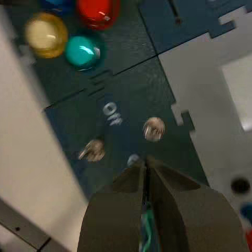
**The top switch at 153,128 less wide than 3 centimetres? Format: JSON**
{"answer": true}

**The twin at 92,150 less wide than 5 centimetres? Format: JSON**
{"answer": true}

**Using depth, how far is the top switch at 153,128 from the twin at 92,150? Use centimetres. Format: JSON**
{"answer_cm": 5.6}

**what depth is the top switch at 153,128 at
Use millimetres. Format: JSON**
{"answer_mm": 174}

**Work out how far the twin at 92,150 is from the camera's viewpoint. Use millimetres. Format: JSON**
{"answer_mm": 188}

